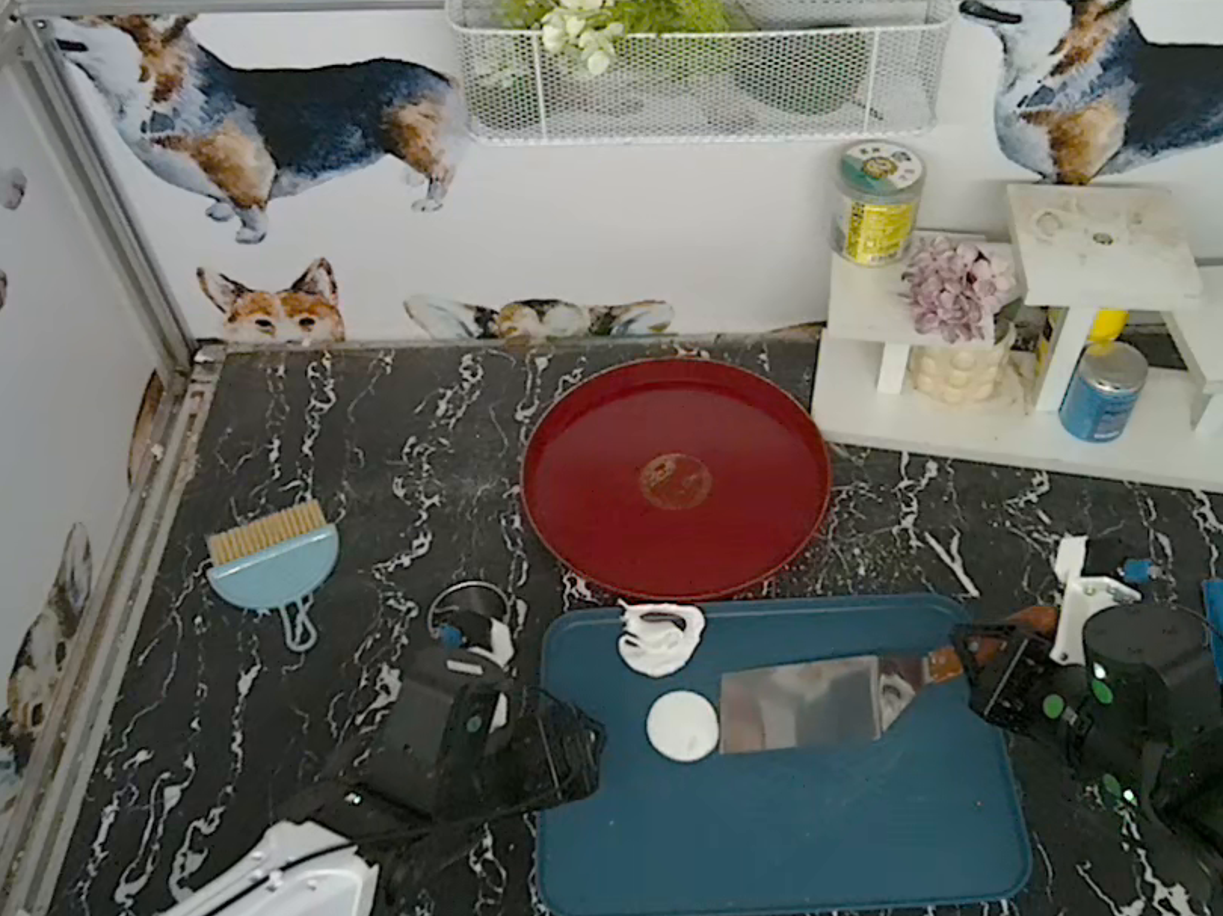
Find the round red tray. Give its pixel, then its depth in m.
(675, 477), 1.119 m
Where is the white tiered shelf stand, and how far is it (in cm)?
(1095, 338), 108.9 cm
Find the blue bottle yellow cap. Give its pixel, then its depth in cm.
(1102, 391), 108.0 cm
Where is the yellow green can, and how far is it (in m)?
(877, 186), 1.025 m
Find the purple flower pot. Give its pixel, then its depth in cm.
(964, 296), 96.7 cm
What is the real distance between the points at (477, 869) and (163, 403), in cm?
67.7
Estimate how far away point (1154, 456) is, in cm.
113.4
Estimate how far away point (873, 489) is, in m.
1.114
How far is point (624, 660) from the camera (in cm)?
97.8
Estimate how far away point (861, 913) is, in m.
0.851
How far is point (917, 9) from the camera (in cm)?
95.3
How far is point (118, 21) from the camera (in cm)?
98.1
